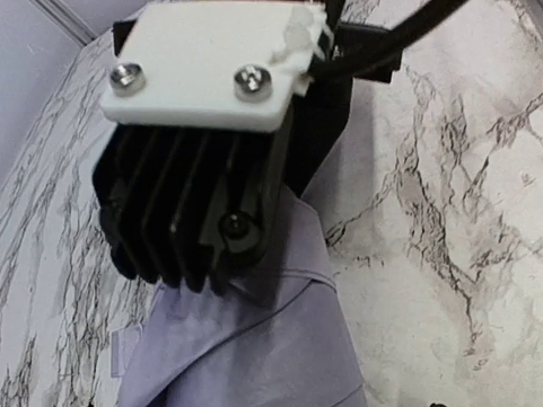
Q: the depth at the point at (522,254)? Use a full sentence.
A: The estimated depth of the point at (522,254) from the camera is 129 mm.
Q: Compared to the point at (277,141), how much farther from the lens is the point at (467,182)? Use a full sentence.
A: Behind the point at (277,141), at a greater camera distance, sits the point at (467,182), by 87 mm.
Q: Which of the point at (200,65) and the point at (370,262) is at the front, depth-wise? Use a full sentence.
A: Of the point at (200,65) and the point at (370,262), the shallower in depth is the point at (200,65).
